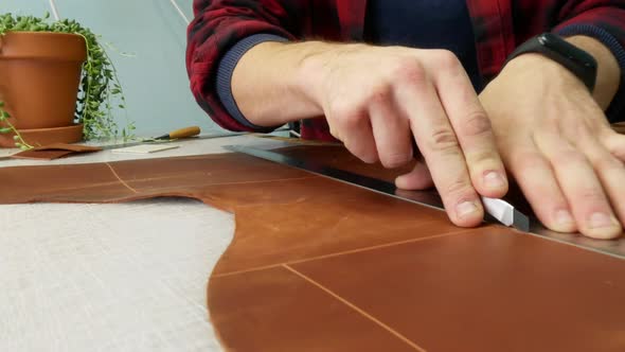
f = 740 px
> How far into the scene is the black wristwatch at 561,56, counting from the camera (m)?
Somewhere near 0.651 m.
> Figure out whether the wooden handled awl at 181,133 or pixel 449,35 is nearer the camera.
Pretty sure it's pixel 449,35.
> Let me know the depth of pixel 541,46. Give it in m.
Somewhere near 0.652 m.
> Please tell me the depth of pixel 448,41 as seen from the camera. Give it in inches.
It's about 36.8 in away.
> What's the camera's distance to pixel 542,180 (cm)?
Looks like 54.9 cm.
